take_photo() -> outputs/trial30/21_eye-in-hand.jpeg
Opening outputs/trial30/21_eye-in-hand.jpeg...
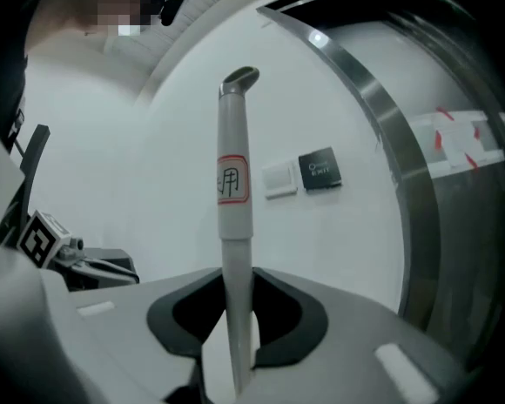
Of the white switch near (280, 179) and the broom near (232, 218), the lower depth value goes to the broom.
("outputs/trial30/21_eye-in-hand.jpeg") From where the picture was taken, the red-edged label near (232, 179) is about 3.2 inches away.
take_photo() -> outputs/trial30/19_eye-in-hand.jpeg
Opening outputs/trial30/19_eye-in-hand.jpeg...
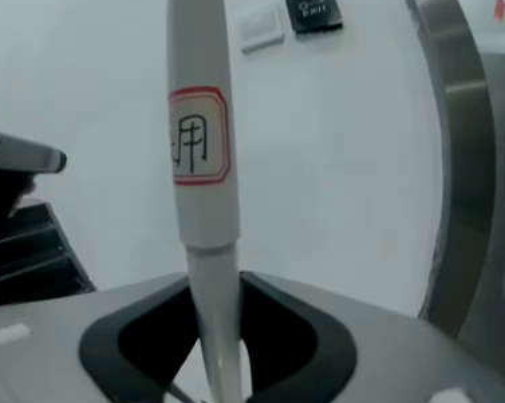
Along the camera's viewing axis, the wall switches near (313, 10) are 9.5 inches out.
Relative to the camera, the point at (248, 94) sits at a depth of 13.3 inches.
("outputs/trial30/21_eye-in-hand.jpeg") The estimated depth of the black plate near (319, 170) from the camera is 11.1 inches.
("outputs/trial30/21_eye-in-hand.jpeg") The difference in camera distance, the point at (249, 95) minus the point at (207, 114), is -4.8 inches.
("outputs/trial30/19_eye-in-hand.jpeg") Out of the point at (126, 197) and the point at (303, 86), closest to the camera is the point at (303, 86).
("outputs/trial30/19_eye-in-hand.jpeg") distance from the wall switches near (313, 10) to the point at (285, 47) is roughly 3.2 inches
